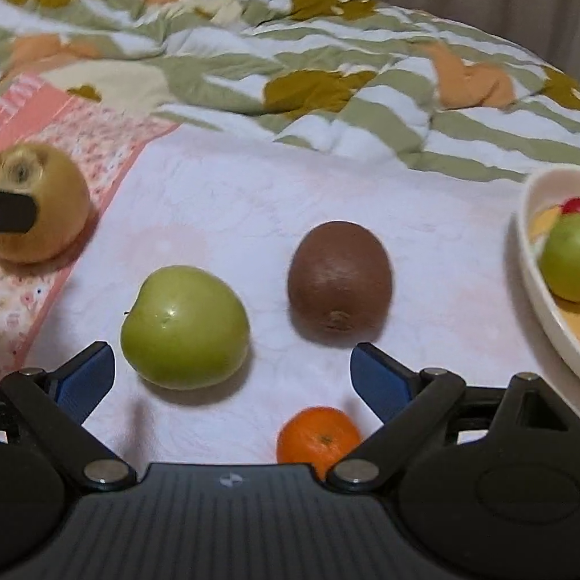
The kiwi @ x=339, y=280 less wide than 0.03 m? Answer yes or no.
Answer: no
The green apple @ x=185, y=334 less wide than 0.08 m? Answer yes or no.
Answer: yes
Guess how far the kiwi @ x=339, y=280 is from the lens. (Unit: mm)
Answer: approximately 186 mm
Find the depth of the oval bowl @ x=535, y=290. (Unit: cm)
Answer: approximately 18.8 cm
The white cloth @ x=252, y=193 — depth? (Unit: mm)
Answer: approximately 271 mm
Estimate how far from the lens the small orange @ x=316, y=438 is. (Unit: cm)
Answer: approximately 14.8 cm
